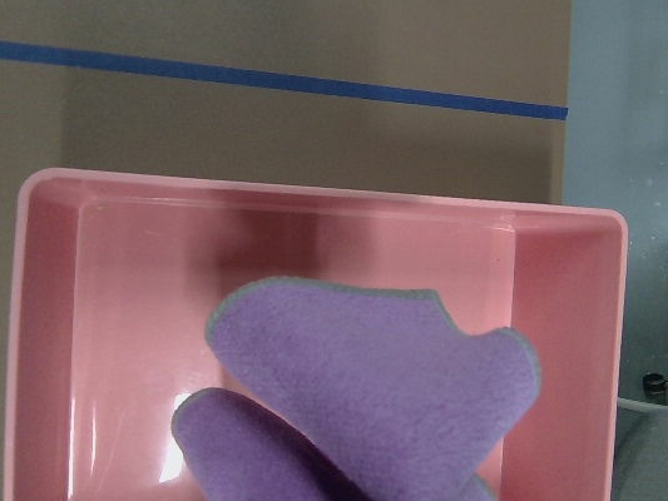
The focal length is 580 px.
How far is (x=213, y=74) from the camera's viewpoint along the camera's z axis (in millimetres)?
369

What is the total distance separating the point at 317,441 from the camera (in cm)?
15.8

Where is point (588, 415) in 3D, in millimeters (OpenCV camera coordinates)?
(159, 103, 358)

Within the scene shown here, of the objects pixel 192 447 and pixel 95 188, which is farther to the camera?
pixel 95 188

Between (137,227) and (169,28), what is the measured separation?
12.5 centimetres

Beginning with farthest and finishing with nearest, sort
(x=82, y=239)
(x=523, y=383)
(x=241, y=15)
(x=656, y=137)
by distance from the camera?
(x=656, y=137) > (x=241, y=15) > (x=82, y=239) > (x=523, y=383)

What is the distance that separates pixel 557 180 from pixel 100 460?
372mm

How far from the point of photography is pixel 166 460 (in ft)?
1.218

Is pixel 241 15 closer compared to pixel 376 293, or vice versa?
pixel 376 293

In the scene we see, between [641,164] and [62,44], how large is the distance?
4.863ft

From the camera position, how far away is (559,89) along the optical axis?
0.438 m

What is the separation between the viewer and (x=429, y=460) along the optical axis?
0.139 m

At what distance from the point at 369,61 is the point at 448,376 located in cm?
29.4

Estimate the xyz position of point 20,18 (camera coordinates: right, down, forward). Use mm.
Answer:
(-180, -134, 338)

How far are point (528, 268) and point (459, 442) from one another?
300mm

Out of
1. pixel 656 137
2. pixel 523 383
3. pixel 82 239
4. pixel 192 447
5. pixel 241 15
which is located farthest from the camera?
pixel 656 137

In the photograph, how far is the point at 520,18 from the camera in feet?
1.397

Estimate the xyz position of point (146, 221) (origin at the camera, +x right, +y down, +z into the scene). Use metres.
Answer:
(-0.114, -0.018, 0.358)

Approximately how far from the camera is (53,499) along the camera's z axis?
327 mm

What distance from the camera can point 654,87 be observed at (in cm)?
146.7

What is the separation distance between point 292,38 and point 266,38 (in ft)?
0.057

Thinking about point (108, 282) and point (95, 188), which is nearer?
point (95, 188)

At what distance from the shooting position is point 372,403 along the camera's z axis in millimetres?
147
